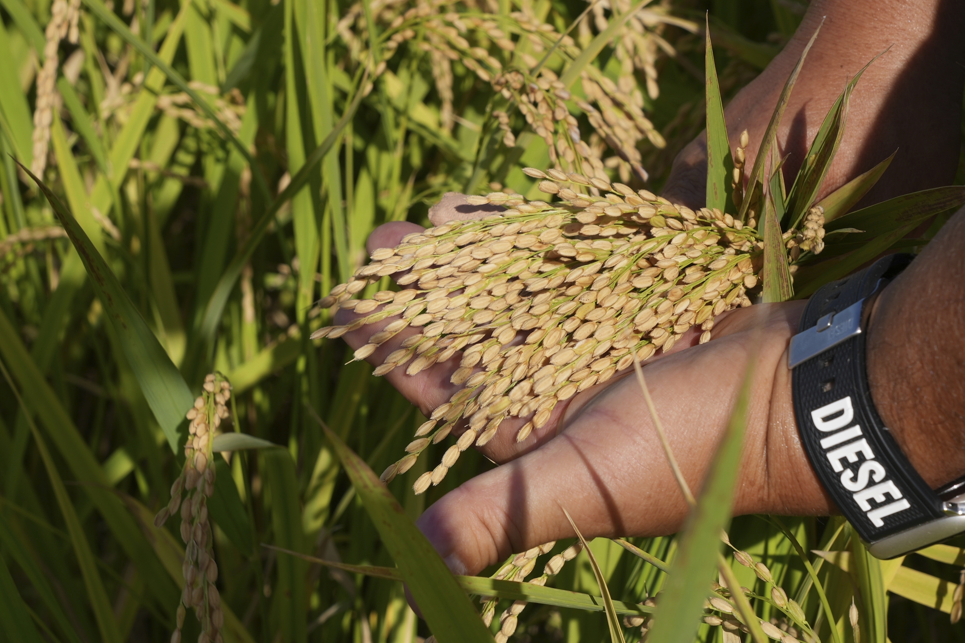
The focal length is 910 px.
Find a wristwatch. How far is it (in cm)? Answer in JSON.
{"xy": [867, 438], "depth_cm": 27.4}
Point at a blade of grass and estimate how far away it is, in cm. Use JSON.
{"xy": [493, 587], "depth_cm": 26.2}
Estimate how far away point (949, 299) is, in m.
0.258
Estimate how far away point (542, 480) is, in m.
0.278
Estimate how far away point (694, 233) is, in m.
0.309
